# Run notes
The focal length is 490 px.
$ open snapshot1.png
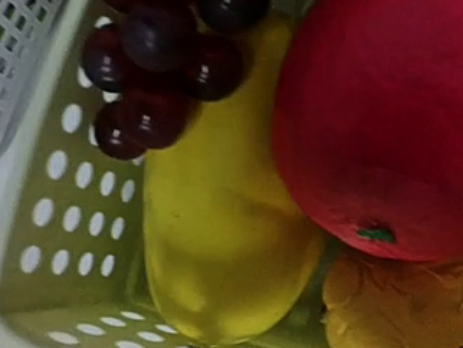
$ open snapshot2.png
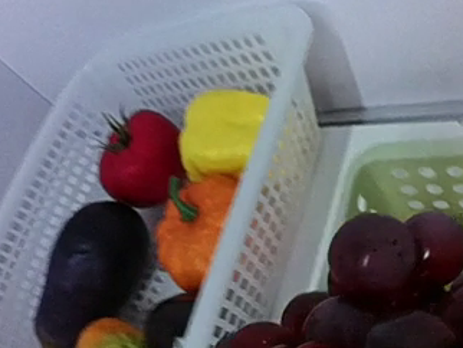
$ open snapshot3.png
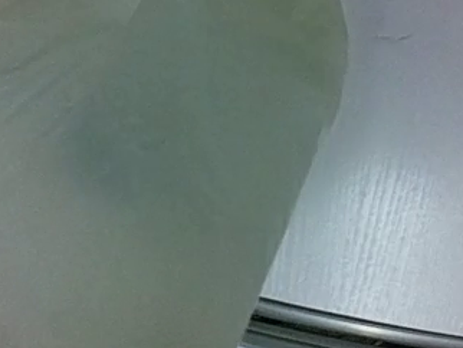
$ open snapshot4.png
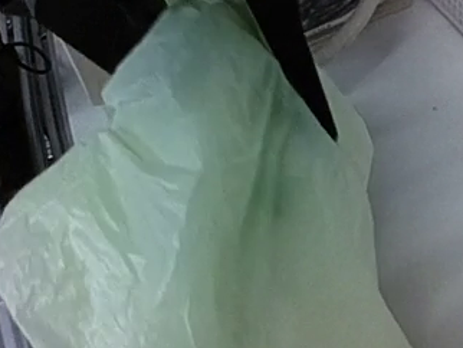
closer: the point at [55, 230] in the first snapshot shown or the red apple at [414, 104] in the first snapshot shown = The red apple at [414, 104] in the first snapshot shown
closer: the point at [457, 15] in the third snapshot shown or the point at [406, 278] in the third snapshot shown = The point at [457, 15] in the third snapshot shown
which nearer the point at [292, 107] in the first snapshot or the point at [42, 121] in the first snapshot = The point at [292, 107] in the first snapshot
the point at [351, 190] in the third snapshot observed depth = 0.24 m
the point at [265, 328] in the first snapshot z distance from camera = 0.15 m
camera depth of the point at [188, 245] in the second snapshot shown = 0.32 m
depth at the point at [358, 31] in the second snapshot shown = 0.32 m
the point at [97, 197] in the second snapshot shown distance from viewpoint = 0.45 m
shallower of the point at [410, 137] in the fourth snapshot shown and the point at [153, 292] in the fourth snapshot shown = The point at [153, 292] in the fourth snapshot shown
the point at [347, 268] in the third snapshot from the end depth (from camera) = 0.11 m
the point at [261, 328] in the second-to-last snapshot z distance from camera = 0.27 m
